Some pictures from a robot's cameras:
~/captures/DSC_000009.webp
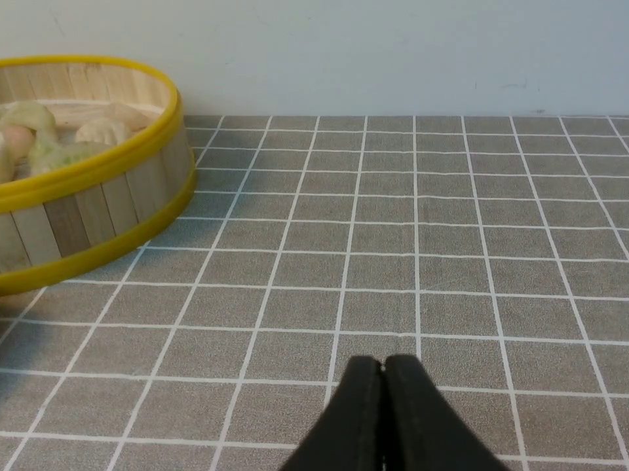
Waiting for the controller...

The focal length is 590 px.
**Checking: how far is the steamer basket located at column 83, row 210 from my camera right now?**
around 339 millimeters

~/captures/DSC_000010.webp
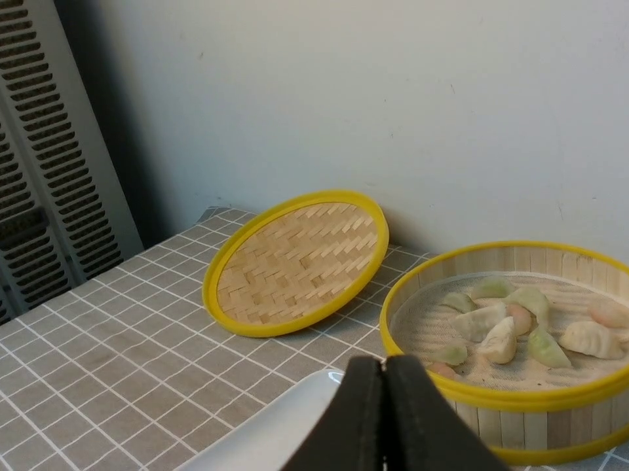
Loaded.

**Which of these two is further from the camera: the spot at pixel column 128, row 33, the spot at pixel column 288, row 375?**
the spot at pixel column 128, row 33

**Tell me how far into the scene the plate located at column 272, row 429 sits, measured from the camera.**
around 470 millimeters

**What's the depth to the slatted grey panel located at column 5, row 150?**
around 1036 millimeters

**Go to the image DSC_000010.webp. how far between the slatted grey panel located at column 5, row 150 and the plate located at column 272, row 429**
around 801 millimeters

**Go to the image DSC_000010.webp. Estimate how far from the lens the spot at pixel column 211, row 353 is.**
around 605 millimeters

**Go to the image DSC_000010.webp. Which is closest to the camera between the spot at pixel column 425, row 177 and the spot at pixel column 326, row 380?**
the spot at pixel column 326, row 380

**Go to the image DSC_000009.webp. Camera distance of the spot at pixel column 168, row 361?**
around 302 millimeters

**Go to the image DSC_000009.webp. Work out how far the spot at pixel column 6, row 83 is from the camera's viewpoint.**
around 504 millimeters

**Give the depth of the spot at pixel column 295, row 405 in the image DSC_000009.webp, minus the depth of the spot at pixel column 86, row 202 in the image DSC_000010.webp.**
-897 millimeters

